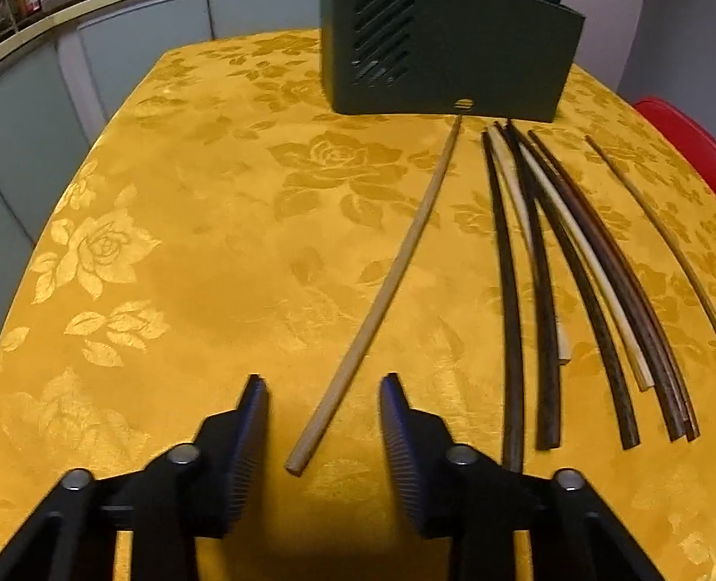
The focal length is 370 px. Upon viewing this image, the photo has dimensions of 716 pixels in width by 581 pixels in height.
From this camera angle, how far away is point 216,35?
0.721 meters

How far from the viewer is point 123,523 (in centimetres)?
5.7

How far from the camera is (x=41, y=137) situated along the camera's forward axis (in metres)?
0.583

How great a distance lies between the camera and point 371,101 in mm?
247

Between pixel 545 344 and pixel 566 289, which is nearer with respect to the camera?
pixel 545 344

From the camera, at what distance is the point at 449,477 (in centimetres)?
7.5

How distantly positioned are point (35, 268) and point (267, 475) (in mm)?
175

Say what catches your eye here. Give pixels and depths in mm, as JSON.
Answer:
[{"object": "dark green utensil holder", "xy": [447, 53], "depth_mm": 222}, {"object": "yellow floral tablecloth", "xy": [183, 238], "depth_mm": 169}, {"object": "light wooden chopstick", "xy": [387, 286], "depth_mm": 158}]

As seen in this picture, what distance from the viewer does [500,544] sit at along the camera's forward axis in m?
0.053

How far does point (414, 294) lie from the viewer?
0.158 meters

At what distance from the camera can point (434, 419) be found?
0.314ft

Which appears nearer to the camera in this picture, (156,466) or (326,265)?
(156,466)

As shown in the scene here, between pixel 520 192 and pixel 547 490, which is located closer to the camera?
pixel 547 490

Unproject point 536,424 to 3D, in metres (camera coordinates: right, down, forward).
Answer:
(0.070, 0.051, 0.125)

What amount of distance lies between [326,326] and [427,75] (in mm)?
206

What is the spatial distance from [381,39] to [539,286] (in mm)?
187

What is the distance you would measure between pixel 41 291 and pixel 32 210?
0.735m

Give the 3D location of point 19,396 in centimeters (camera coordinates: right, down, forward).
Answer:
(-15.1, 4.8, 10.8)
